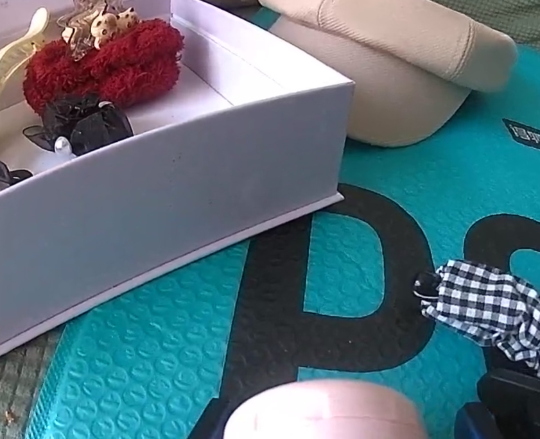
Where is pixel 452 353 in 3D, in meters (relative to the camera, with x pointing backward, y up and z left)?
(-0.159, -0.055, -0.075)

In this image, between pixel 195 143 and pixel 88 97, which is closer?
pixel 195 143

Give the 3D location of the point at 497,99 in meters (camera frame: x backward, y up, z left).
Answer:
(-0.364, 0.126, -0.213)

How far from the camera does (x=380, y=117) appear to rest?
0.876 ft

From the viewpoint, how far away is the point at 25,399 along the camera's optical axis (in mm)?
140

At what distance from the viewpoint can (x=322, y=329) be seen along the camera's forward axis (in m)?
0.166

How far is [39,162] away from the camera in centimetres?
24.4

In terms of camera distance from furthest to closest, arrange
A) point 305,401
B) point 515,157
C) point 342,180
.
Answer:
point 515,157 → point 342,180 → point 305,401

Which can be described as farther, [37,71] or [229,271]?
[37,71]

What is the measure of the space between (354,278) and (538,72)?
0.471 m

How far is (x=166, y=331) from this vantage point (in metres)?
0.162

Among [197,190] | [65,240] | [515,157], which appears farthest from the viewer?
[515,157]

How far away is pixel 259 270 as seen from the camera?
18.7 centimetres

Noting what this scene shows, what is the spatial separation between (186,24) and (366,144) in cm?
18.3

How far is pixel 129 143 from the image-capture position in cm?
14.0

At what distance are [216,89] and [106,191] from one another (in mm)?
180

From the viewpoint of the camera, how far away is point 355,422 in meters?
0.077

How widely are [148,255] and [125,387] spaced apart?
0.179 ft

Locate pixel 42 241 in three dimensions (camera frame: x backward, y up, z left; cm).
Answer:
(-14.0, -0.5, 8.3)

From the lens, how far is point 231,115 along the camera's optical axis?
0.511 feet

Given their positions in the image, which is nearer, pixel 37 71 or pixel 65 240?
pixel 65 240

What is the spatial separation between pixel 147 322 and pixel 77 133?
0.129m

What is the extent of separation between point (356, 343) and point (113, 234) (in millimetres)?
105
